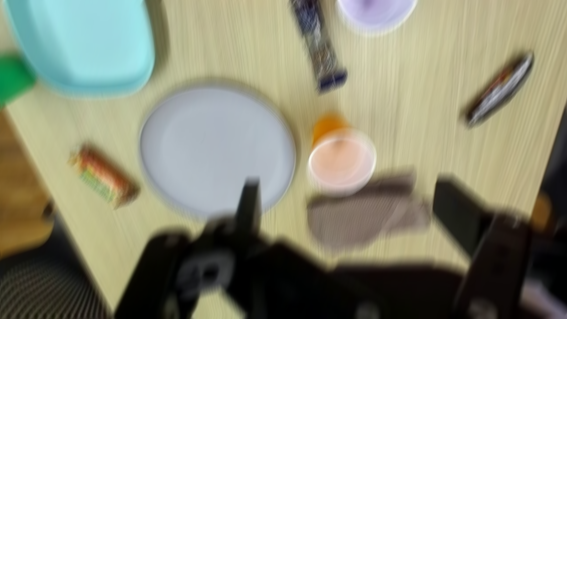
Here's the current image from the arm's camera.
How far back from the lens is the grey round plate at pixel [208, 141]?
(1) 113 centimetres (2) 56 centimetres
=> (2)
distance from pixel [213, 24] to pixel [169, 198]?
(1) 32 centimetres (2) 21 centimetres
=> (1)
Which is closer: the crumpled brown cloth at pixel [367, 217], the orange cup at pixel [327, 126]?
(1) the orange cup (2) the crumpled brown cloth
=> (1)
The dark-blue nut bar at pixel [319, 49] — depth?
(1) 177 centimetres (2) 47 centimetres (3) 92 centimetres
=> (2)
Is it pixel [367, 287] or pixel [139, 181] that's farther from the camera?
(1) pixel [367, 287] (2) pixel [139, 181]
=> (2)
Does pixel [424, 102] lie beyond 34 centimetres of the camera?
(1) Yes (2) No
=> (1)
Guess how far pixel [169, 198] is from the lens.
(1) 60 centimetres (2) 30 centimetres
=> (1)
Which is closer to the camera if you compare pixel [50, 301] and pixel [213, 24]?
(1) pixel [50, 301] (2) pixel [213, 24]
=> (2)
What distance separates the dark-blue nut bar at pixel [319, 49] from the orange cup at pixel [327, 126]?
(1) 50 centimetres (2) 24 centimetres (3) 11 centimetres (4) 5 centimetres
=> (3)
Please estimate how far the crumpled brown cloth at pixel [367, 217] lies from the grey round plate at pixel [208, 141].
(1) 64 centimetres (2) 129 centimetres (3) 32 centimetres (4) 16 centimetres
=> (3)
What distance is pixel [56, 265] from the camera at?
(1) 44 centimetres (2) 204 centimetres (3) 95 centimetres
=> (3)
